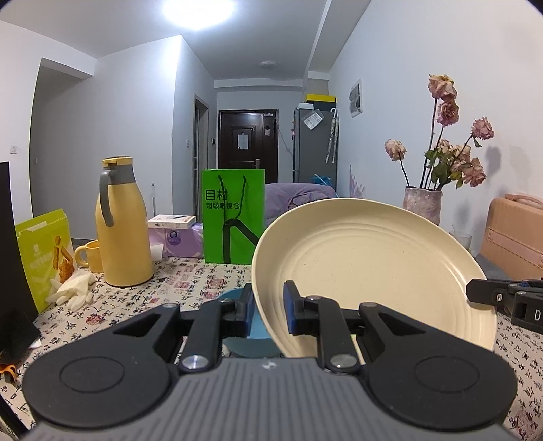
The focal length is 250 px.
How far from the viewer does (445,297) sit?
168 millimetres

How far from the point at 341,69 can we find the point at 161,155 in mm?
2488

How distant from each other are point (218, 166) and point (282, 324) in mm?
5234

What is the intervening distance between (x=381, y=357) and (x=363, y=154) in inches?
95.71

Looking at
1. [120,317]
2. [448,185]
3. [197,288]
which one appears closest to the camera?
[120,317]

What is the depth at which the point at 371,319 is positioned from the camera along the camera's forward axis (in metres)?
0.081

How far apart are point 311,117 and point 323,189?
6.864 feet

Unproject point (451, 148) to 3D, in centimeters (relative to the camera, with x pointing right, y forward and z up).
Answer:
(59.0, 64.1, 25.2)

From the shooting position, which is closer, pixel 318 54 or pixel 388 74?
pixel 388 74

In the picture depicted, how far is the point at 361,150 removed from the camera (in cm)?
227.3

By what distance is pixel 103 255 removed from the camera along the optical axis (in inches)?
21.09

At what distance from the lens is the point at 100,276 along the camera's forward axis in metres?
0.583

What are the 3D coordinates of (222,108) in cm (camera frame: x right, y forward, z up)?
(-97.9, 477.9, 241.2)

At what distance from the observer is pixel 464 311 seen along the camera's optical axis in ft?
0.494

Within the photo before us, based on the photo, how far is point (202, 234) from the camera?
29.83 inches

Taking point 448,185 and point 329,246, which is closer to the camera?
point 329,246

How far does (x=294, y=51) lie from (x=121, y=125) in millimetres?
2642

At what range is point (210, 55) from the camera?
3.184m

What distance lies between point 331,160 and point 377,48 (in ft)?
5.839

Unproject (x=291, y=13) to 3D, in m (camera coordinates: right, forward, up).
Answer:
(0.234, 2.038, 2.324)

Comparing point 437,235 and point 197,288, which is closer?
point 437,235

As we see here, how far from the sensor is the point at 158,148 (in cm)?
273.7

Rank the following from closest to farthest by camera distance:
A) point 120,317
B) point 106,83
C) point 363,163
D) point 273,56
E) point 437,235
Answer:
1. point 437,235
2. point 120,317
3. point 363,163
4. point 106,83
5. point 273,56
